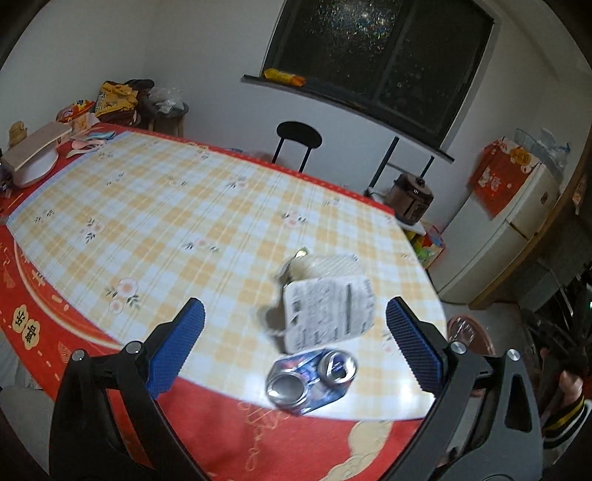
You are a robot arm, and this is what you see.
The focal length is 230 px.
Distance between the point at (x=188, y=387) and the point at (x=244, y=300) please
A) 16.4 cm
B) 31.6 cm
C) 8.5 cm
D) 60.8 cm
=> A)
Give me the range from the camera to the point at (x=253, y=142).
A) 62.6 cm
B) 140.1 cm
C) 93.6 cm
D) 209.7 cm
=> B)
Can you tell how far the point at (x=244, y=300) is from the camera?
A) 72.6 cm
B) 34.5 cm
=> B)
How much distance separates the camera from the point at (x=249, y=383)?
A) 14.7 cm
B) 25.4 cm
=> B)
